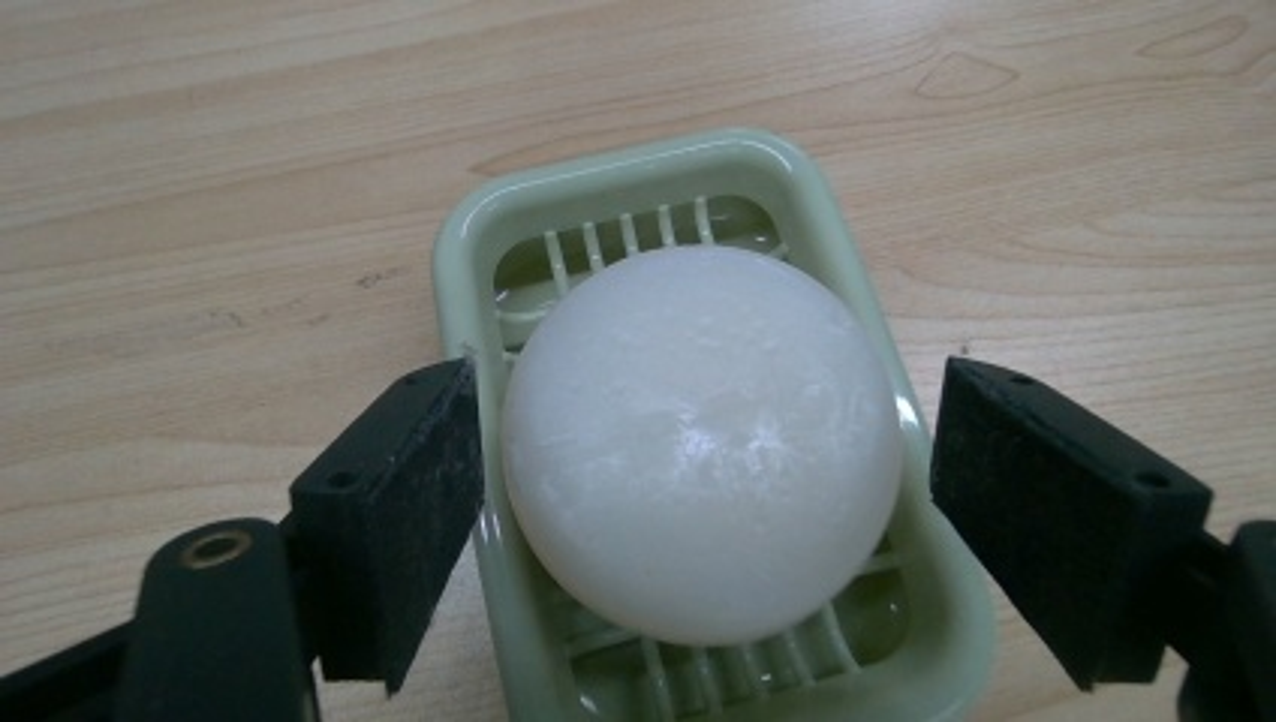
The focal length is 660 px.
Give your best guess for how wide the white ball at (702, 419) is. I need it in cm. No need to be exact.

6 cm

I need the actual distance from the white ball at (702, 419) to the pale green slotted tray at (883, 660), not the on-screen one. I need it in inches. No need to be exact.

2 in

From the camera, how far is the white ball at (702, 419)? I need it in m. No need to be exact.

0.09 m

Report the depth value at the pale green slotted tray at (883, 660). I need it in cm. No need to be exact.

11 cm

